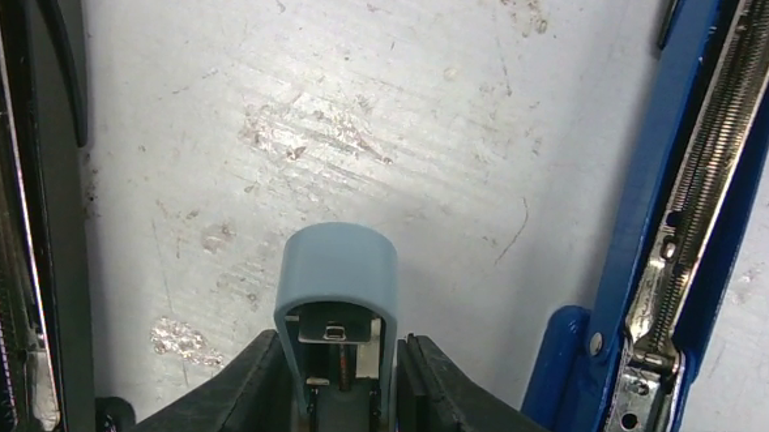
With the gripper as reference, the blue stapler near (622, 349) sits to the right.
